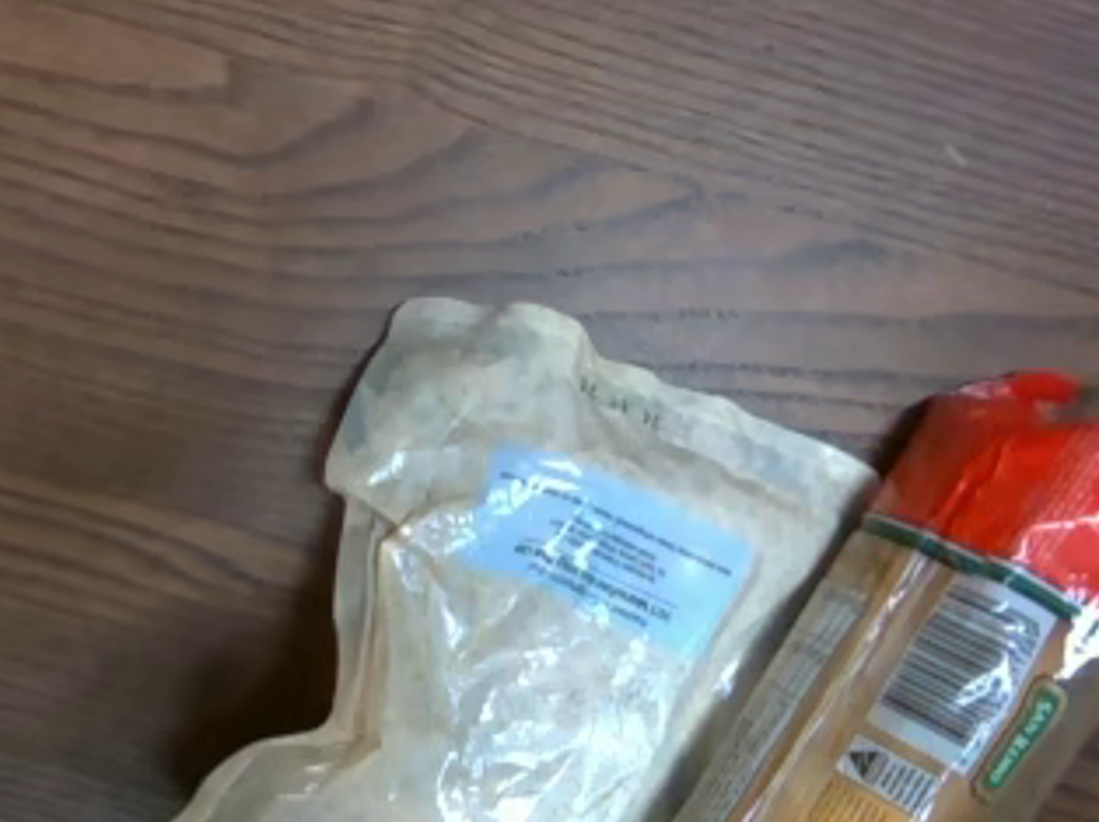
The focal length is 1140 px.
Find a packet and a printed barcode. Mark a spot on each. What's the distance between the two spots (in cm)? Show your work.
Packet: pixel (596, 522), depth ~ 28.6 cm
Printed barcode: pixel (960, 676), depth ~ 27.0 cm
Difference in the image plane ~ 9.2 cm
Depth difference = 28.6 - 27.0 = 1.6 cm
Distance = sqrt(difference in the image plane**2 + depth difference**2) = sqrt(9.2**2 + 1.6**2) = 9.3 cm
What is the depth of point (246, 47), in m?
0.304
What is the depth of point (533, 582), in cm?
28.8
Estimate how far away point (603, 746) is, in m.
0.301
